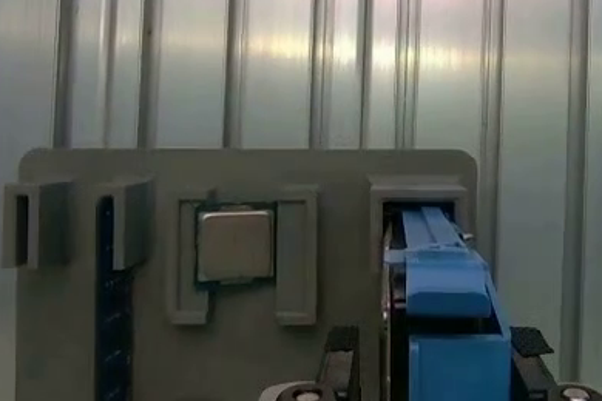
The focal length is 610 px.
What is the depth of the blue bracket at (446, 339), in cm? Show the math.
Real size ≈ 2.0 cm
Endpoints: (408, 343), (508, 333)
Size in pixels = √((508 - 408)² + (343 - 333)²) = 100 px
Depth = focal length × real size / size in pixels = 610 × 2.0 / 100 = 12.2 cm
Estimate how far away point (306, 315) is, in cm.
26.3
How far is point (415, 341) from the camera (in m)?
0.12
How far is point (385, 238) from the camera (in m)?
0.22
